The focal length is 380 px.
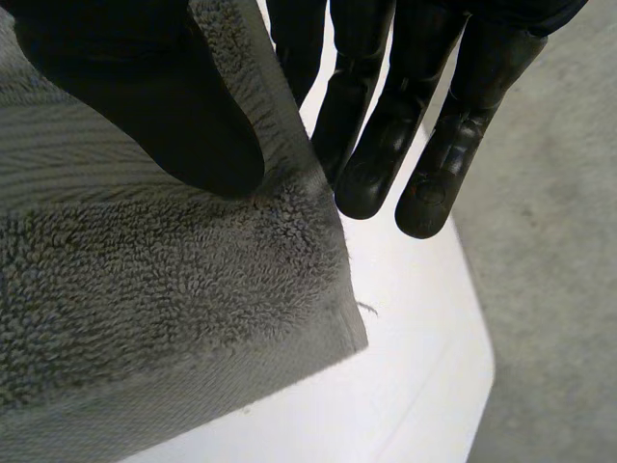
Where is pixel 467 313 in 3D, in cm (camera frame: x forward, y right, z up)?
(56.9, 24.4, -12.7)

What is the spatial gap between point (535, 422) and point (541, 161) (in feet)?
1.384

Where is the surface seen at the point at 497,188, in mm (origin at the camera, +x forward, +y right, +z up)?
(577, 294, 61)

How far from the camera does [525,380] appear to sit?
0.610m

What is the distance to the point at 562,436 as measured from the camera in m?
0.594

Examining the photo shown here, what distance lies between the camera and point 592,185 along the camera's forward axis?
1.670ft

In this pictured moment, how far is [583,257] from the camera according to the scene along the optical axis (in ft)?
1.744

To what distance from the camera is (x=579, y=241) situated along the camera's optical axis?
531mm

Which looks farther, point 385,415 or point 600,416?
point 600,416

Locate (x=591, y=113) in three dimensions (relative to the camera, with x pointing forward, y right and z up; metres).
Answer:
(0.494, 0.376, 0.151)

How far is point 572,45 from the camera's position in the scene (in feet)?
1.607

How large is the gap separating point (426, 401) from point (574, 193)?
14.17 inches

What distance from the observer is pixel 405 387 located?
0.371m

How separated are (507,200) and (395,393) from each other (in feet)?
1.205

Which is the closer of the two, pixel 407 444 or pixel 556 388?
pixel 407 444

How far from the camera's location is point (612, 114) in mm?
482

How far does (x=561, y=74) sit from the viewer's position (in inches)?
19.80

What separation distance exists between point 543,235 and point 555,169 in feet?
0.320

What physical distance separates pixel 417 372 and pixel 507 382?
0.334 meters

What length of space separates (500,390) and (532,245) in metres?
0.258

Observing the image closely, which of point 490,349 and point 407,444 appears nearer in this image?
point 407,444
